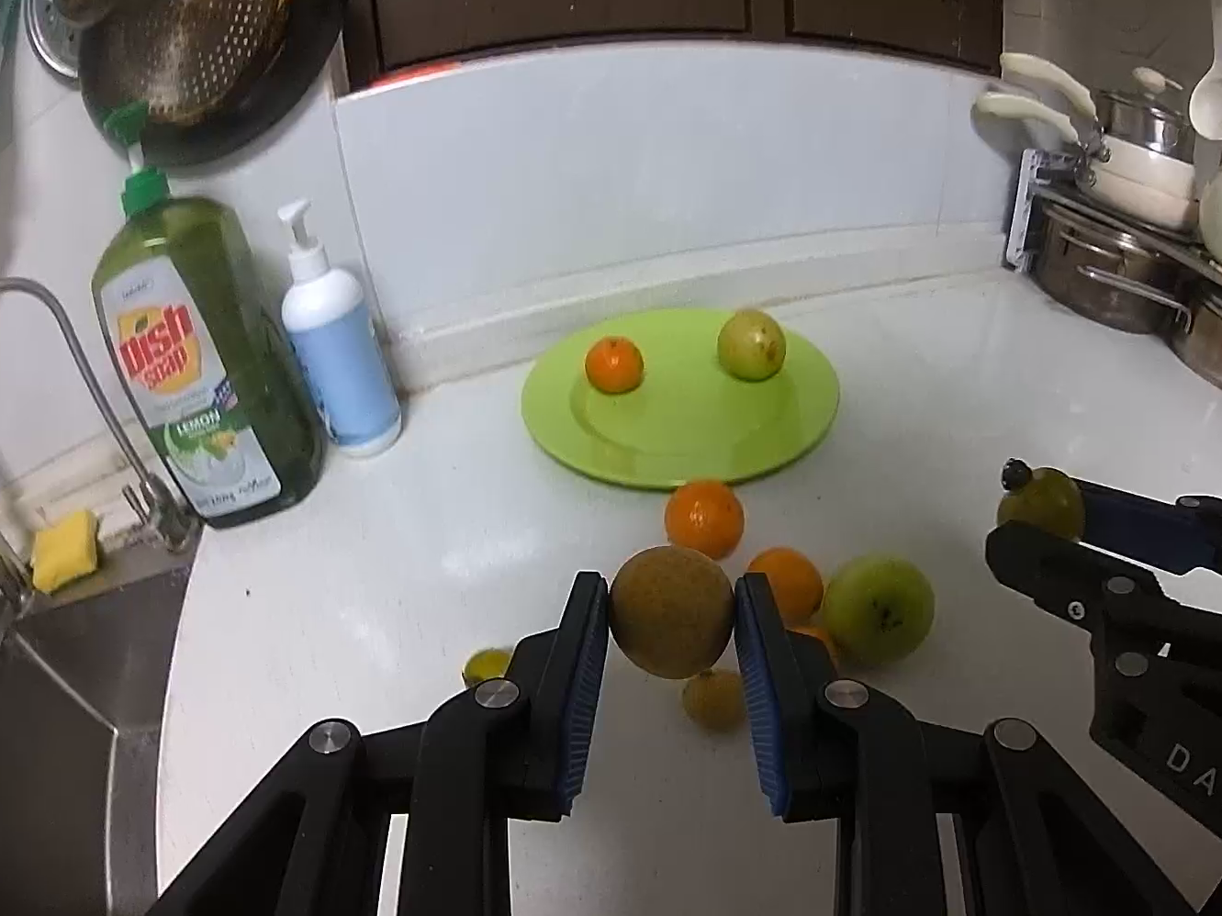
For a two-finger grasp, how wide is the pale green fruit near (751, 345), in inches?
roughly 1.9 in

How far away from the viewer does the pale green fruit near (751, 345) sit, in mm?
The depth is 385 mm.

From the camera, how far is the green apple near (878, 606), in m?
The camera is 0.213 m from the green apple near (878, 606).

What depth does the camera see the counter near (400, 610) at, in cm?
The depth is 26.8 cm.

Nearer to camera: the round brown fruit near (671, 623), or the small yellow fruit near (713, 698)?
That's the round brown fruit.

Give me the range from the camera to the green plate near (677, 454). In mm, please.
It's roughly 348 mm from the lens.

